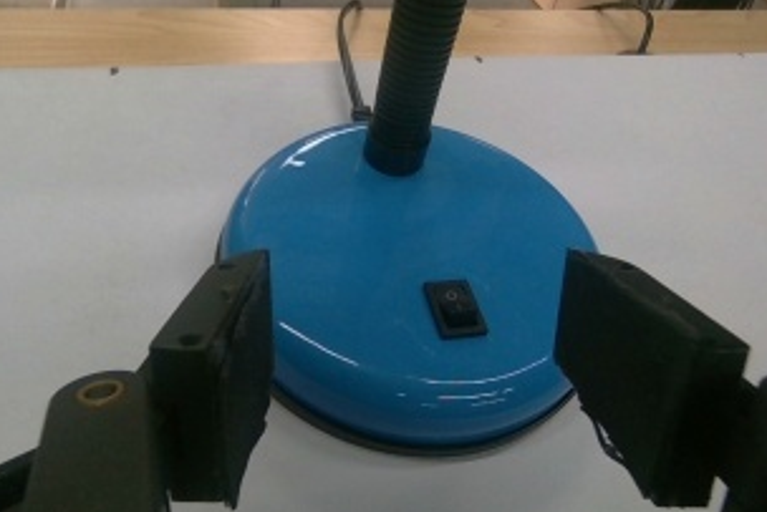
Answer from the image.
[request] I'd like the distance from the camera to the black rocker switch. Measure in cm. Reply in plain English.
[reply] From where the picture was taken, the black rocker switch is about 16.7 cm away.
